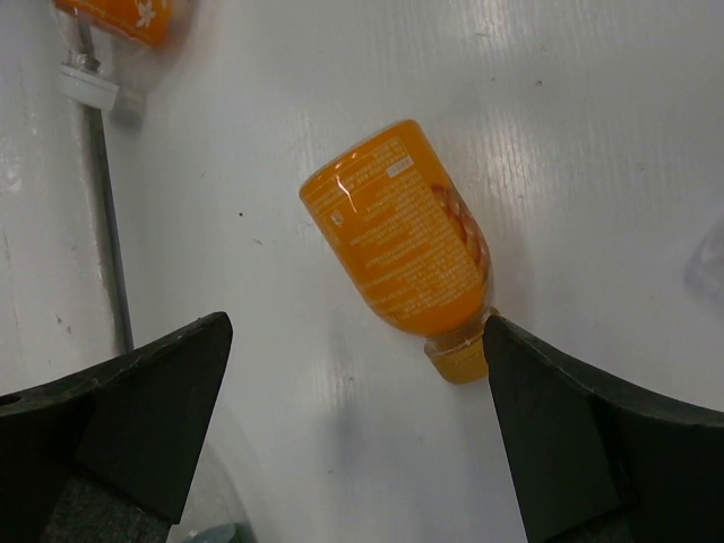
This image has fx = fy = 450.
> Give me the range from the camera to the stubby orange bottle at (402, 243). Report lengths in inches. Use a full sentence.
Along the camera's viewing axis, the stubby orange bottle at (402, 243) is 7.0 inches out.
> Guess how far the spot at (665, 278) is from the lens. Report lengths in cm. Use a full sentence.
The distance between the lens and the spot at (665, 278) is 20.9 centimetres.
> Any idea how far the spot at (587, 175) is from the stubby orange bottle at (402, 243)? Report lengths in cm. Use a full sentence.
A string stretched from the spot at (587, 175) to the stubby orange bottle at (402, 243) would measure 10.7 centimetres.
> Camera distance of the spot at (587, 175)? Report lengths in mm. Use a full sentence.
From the lens, the spot at (587, 175) is about 216 millimetres away.
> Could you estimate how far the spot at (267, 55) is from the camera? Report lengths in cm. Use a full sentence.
The depth of the spot at (267, 55) is 26.3 centimetres.
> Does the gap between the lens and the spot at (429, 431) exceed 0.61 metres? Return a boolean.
False
